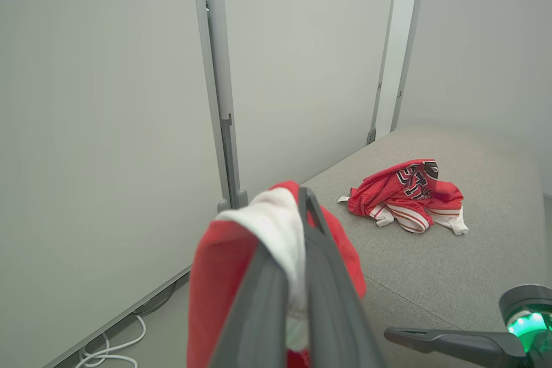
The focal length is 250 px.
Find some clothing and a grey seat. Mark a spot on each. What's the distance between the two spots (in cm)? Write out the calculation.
Clothing: at (402, 195), depth: about 48.1 cm
Grey seat: at (440, 274), depth: about 40.3 cm
Difference in the image plane: about 12.7 cm
Depth difference = 48.1 - 40.3 = 7.8 cm
Distance = sqrt(difference in the image plane^2 + depth difference^2) = sqrt(12.7^2 + 7.8^2) = 14.9 cm
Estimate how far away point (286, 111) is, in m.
0.911
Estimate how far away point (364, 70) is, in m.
1.295
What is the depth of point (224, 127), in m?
0.719
